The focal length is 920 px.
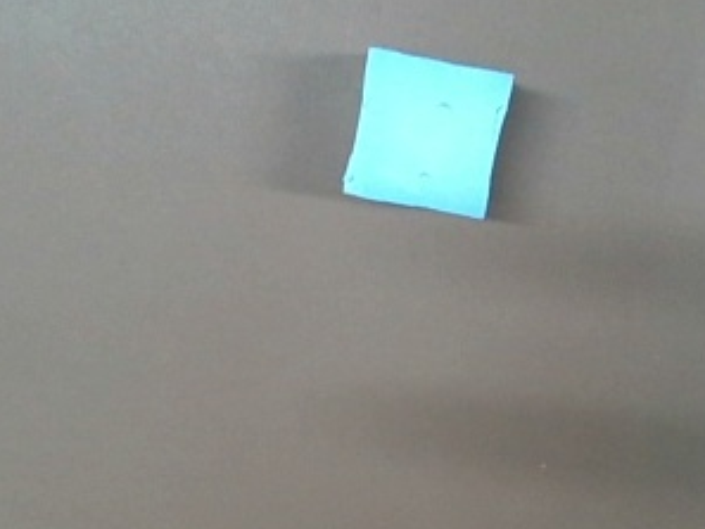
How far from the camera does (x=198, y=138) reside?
444 millimetres

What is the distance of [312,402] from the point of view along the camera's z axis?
46.4 centimetres

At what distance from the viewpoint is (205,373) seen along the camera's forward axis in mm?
465

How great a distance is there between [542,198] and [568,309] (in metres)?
0.06

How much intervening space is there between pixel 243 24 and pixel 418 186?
12.0 cm

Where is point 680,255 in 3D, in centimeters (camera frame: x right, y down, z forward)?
(15.7, -0.4, 43.8)

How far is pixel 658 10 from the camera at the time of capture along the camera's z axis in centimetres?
41.9

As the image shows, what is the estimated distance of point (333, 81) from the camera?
0.43m

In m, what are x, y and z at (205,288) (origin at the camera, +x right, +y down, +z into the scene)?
(-0.072, 0.012, 0.457)

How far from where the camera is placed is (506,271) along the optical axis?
445mm

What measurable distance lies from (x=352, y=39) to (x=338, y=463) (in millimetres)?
209

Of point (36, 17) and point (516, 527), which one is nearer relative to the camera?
point (36, 17)

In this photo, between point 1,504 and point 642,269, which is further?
point 1,504

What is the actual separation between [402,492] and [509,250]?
13.7 centimetres

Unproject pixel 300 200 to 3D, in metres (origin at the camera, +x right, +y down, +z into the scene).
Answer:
(-0.025, -0.030, 0.446)

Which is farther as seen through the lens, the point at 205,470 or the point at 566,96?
the point at 205,470

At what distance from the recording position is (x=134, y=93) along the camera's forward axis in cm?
44.2

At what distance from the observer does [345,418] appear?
0.46 metres

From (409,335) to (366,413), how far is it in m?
0.05

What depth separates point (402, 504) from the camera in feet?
1.54
